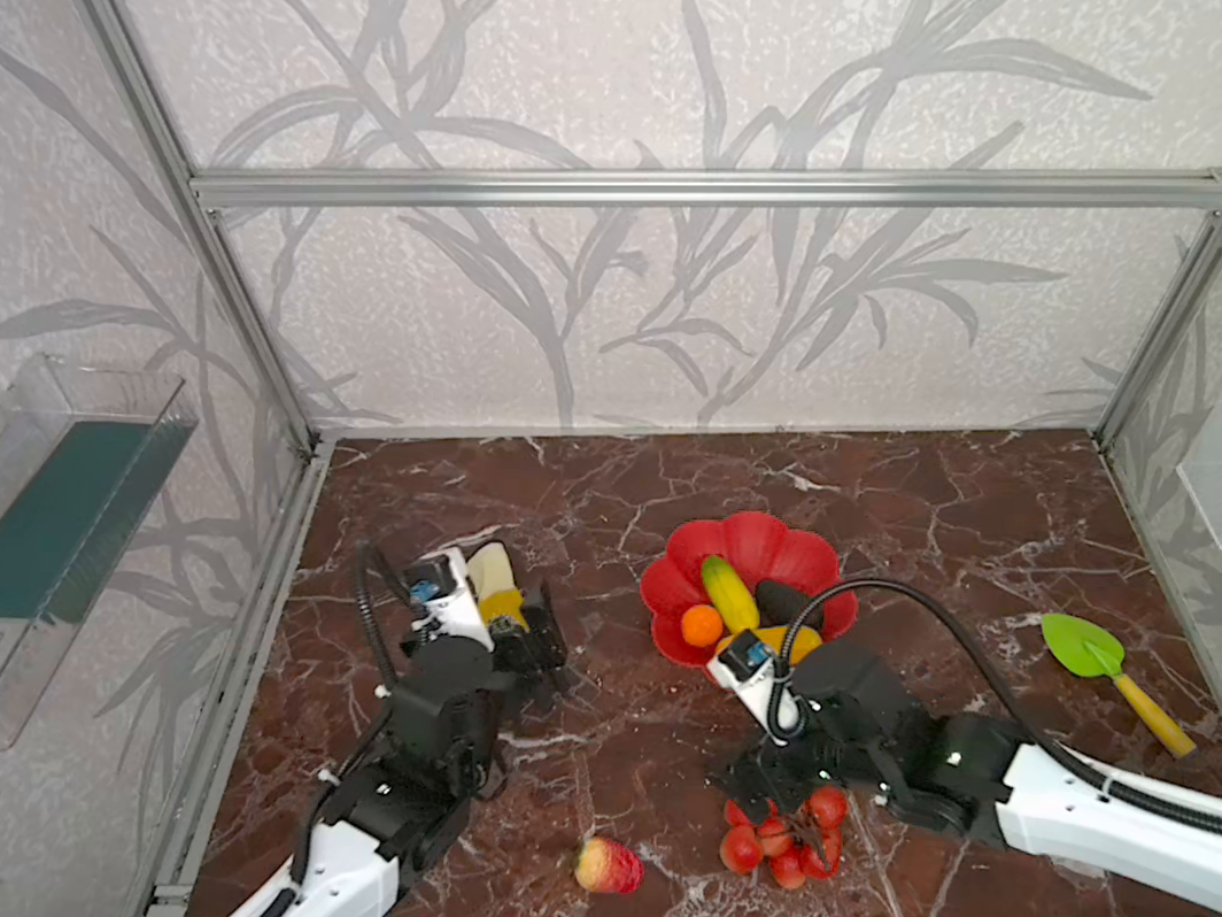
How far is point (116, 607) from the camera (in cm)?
87.4
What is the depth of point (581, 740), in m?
0.944
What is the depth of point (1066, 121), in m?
0.936
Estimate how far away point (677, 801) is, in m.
0.897
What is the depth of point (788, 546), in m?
1.069
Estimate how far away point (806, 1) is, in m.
0.838
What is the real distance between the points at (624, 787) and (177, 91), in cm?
87.4
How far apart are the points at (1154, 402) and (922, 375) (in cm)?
32.0
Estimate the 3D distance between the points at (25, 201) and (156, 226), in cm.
18.9
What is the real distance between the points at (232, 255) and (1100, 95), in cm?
101.0
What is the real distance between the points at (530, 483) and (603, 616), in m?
0.255
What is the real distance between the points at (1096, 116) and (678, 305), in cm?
52.0
